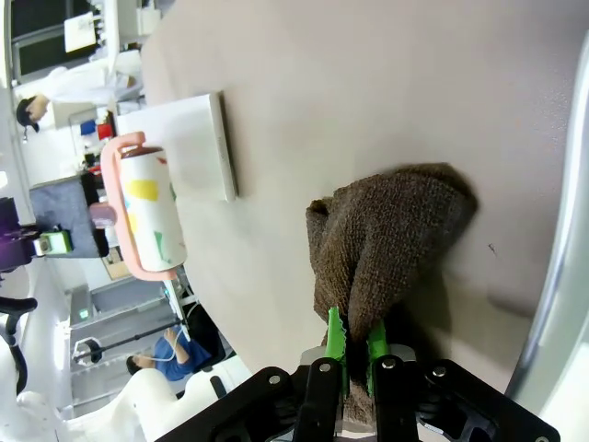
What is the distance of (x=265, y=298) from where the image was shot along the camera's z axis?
35.0 cm

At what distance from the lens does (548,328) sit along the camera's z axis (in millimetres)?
77

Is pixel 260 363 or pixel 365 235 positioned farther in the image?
pixel 260 363

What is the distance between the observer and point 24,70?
12.897ft

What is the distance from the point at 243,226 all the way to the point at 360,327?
0.758 ft

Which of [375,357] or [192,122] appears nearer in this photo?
[375,357]

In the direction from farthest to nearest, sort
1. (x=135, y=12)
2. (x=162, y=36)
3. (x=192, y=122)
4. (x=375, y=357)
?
(x=135, y=12) → (x=162, y=36) → (x=192, y=122) → (x=375, y=357)

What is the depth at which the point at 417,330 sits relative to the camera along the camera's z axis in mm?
163

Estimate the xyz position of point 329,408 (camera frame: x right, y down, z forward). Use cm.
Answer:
(1.1, 4.6, 7.9)

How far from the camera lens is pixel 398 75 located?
12.7 centimetres

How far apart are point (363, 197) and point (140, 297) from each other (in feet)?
18.907

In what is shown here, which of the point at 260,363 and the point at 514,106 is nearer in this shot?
the point at 514,106

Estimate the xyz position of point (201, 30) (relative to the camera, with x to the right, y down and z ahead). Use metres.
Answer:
(-0.089, -0.200, 0.288)

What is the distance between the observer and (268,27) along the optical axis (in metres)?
0.193

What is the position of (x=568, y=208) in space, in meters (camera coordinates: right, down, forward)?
(0.071, -0.006, 0.065)

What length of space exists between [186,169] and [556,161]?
33.1 cm

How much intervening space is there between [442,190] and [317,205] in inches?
3.40

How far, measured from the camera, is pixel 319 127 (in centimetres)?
18.5

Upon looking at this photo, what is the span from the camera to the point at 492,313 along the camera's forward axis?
11.9cm

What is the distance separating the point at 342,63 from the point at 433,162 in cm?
6.9

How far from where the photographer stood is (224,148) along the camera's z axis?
303 mm

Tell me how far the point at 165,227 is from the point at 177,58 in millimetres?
264

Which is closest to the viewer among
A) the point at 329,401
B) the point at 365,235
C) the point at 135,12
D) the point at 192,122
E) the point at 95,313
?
the point at 329,401
